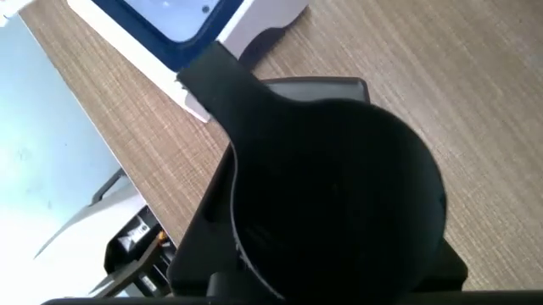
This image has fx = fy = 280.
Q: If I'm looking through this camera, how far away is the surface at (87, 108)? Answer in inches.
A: 8 inches
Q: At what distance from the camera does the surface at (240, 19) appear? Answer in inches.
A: 5 inches
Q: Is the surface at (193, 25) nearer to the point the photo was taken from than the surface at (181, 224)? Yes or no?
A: yes
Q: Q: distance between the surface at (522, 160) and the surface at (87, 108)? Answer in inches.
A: 12 inches
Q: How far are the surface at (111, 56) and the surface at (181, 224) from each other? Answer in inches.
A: 5 inches
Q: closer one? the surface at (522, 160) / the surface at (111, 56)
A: the surface at (522, 160)
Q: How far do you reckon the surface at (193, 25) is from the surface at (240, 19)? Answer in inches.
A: 1 inch
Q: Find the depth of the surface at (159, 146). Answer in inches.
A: 8 inches
